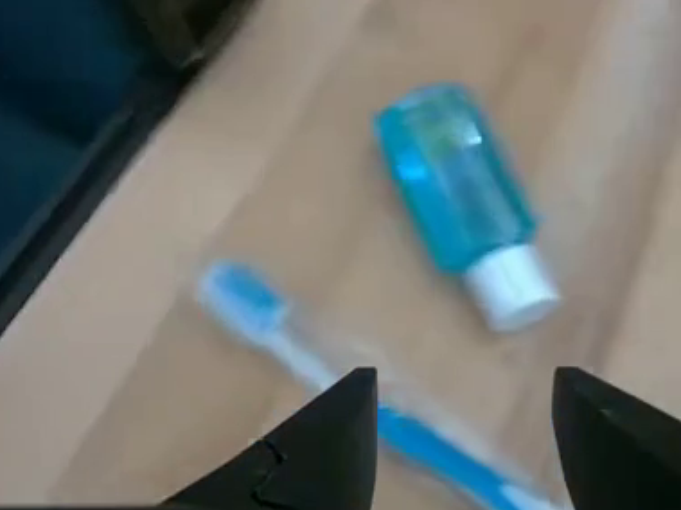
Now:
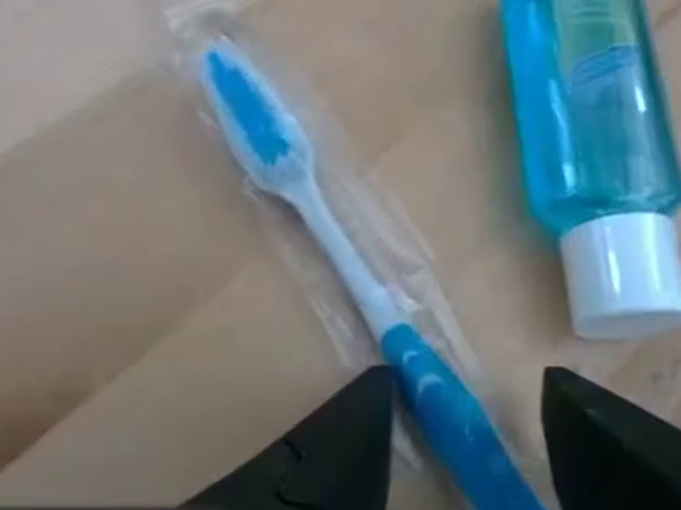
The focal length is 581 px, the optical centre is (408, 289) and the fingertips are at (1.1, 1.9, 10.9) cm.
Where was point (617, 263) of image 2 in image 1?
[506, 281]
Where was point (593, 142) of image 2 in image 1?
[469, 215]
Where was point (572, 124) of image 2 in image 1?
[452, 207]
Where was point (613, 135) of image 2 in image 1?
[478, 206]
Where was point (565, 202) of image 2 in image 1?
[466, 255]
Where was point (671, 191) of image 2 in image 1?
[523, 228]
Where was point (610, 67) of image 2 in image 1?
[463, 164]
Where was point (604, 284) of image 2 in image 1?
[503, 297]
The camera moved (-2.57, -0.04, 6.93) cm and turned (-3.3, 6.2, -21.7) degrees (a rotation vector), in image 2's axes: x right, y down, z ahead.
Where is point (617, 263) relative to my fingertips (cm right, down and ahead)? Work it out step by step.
Same point in image 1: (506, 281)
Lens distortion: small
Without the rotation = (506, 281) rotated by (3.3, -6.2, 21.7) degrees = (446, 273)
Disparity in x = 446 − 617 = -171 px
Pixels from centre = 446 − 408 = 38 px
Depth = (focal length × move right − pixels from centre × move ahead) / disparity = (581 × (-2.57) − 38 × 6.93) / (-171) = (-1493.17 − 263.34) / (-171) = -1756.51 / (-171) = 10.3 cm
Right of the camera = (x − centre x) × depth / focal length = (617 − 408) × 10.3 / 581 = 3.7 cm
Down from the camera = (y − centre y) × depth / focal length = (263 − 289) × 10.3 / 581 = -0.5 cm
From the fingertips = (right, down, depth) − fingertips = (3.7, -0.5, 10.3) − (1.1, 1.9, 10.9) = (2.6, -2.4, -0.6) cm
Between the fingers? no
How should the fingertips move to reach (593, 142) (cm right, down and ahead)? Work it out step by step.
Same point in image 1: (469, 215)
Lens distortion: small
Without the rotation = (469, 215) rotated by (3.3, -6.2, 21.7) degrees = (437, 198)
Disparity in x = 437 − 593 = -156 px
Pixels from centre = 437 − 408 = 29 px
Depth = (focal length × move right − pixels from centre × move ahead) / disparity = (581 × (-2.57) − 29 × 6.93) / (-156) = (-1493.17 − 200.97) / (-156) = -1694.14 / (-156) = 10.9 cm
Right of the camera = (x − centre x) × depth / focal length = (593 − 408) × 10.9 / 581 = 3.5 cm
Down from the camera = (y − centre y) × depth / focal length = (142 − 289) × 10.9 / 581 = -2.8 cm
From the fingertips = (right, down, depth) − fingertips = (3.5, -2.8, 10.9) − (1.1, 1.9, 10.9) = (2.4, -4.7, 0.0) cm
Between the fingers? no
